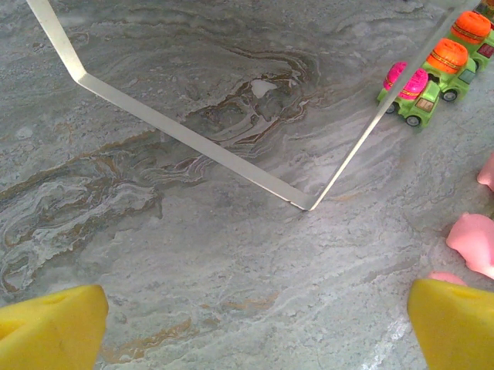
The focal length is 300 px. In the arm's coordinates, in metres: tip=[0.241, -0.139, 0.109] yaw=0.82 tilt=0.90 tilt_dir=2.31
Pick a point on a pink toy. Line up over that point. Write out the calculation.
Pink toy: pixel (471, 237)
Going straight down, the gripper lands at: (238, 314)
Offset right in the picture ≈ 0.151 m
Offset up in the picture ≈ 0.046 m
Picture right, in the arm's axes = (cos(yaw), sin(yaw)) = (cos(0.82), sin(0.82)) = (0.682, 0.731)
Picture up, in the arm's axes = (-sin(yaw), cos(yaw)) = (-0.731, 0.682)
Move = offset right · picture right + offset up · picture up = 0.151 · (0.682, 0.731) + 0.046 · (-0.731, 0.682) = (0.069, 0.142) m
Goal = tip + move = (0.241, -0.139) + (0.069, 0.142) = (0.310, 0.003) m
Length of the move = √(0.069² + 0.142²) = 0.158 m
Already lined up (within 0.02 m)? 0.158 ≥ 0.02, so no
